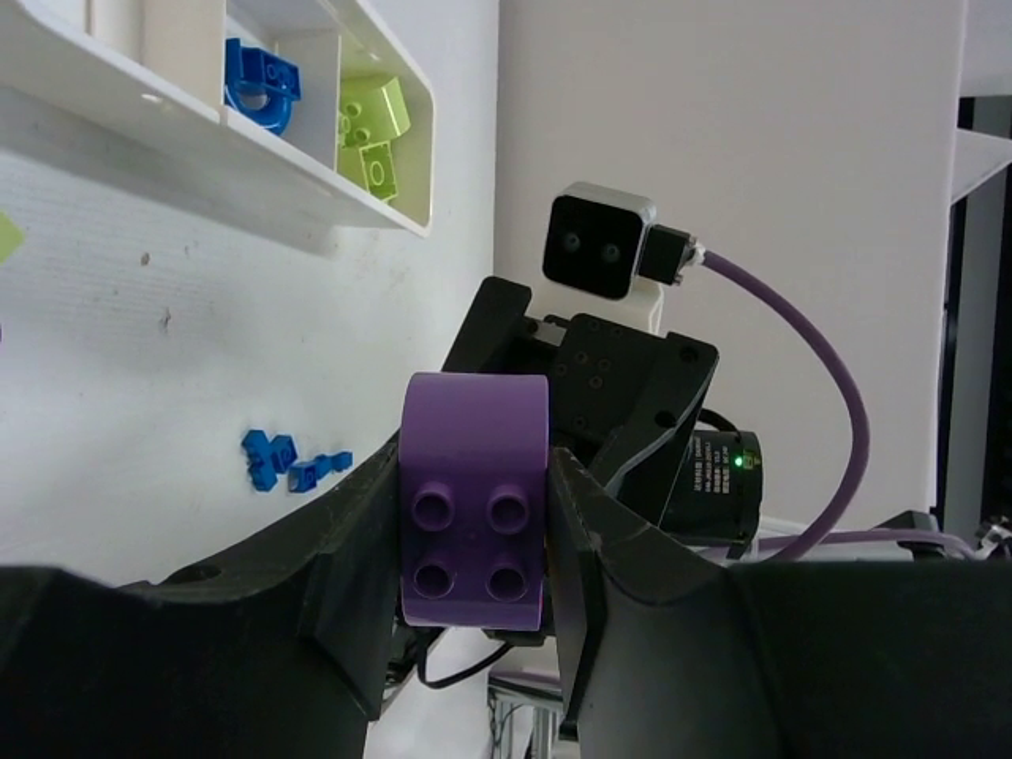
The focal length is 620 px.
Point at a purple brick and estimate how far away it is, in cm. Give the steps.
Location: (472, 427)
Opposite edges: (470, 626), (475, 376)
Size in the image = √((475 − 470)² + (626 − 376)²) = 250 px
Actual size ≈ 5.7 cm
Distance from the camera = focal length × actual size / size in the image = 620 × 5.7 / 250 = 14.1 cm
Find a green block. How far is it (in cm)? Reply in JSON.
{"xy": [373, 106], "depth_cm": 35.8}
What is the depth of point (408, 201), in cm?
39.4
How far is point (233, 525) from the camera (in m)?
0.312
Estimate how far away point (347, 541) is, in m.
0.086
